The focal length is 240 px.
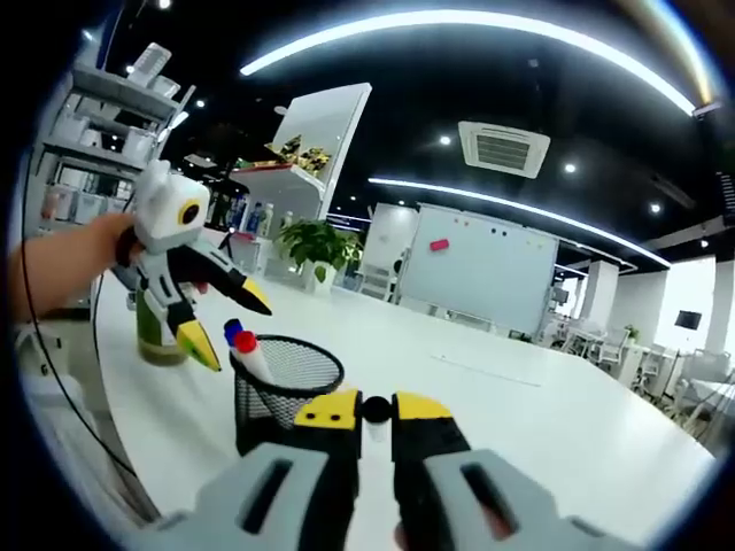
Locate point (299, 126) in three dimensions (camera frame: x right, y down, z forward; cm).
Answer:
(-57.7, -105.0, 140.7)

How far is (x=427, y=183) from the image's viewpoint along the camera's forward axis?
4.260 meters

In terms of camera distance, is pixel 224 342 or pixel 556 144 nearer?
pixel 224 342

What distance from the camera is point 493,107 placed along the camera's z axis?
6.416 feet

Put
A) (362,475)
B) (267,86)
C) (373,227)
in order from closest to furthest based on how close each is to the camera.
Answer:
(362,475) → (267,86) → (373,227)

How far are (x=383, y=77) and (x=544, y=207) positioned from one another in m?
3.385

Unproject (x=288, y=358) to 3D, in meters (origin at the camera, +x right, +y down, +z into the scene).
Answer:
(-0.082, 0.075, 0.195)

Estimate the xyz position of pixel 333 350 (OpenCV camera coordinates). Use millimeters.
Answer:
(-90, 145, 441)

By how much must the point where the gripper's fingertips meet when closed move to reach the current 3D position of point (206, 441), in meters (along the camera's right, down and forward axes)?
(-0.162, 0.088, 0.000)

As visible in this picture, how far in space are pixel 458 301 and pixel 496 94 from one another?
2182 mm

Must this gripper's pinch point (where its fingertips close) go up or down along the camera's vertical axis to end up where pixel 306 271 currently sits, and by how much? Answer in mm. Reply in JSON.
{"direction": "up", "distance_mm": 71}

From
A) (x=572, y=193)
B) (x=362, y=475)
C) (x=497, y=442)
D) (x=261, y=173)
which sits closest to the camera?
(x=362, y=475)

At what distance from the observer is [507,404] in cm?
34.1

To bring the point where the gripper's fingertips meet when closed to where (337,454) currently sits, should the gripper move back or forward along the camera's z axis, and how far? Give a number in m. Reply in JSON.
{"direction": "back", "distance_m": 0.073}

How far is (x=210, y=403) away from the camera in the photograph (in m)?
0.178

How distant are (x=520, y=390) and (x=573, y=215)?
14.620ft

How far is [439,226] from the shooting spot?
1.412m

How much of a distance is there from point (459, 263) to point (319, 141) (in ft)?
3.748

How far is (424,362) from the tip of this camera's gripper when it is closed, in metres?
0.404

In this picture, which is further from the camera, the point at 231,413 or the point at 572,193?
the point at 572,193

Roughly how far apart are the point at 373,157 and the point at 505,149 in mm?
2426

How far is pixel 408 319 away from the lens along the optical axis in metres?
0.941

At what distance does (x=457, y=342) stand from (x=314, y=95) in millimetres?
1861

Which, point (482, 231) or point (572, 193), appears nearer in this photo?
point (482, 231)

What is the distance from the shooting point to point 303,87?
90.05 inches

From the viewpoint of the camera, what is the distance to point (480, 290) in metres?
1.314

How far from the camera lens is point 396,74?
190.2 centimetres
